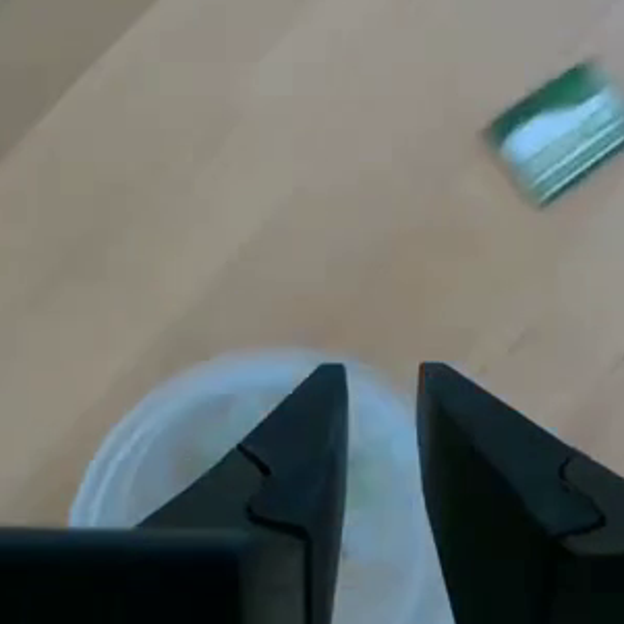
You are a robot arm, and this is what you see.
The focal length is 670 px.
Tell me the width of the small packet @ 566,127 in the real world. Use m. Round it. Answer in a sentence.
The span of the small packet @ 566,127 from edge to edge is 0.04 m.
